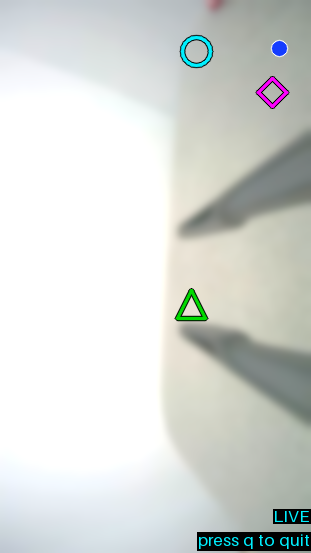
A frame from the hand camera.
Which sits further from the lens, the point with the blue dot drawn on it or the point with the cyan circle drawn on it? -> the point with the cyan circle drawn on it
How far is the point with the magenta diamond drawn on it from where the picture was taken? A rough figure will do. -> 26cm
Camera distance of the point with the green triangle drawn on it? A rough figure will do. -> 40cm
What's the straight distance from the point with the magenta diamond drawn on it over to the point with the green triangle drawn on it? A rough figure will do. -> 33cm
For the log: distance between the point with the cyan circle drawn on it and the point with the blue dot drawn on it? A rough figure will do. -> 33cm
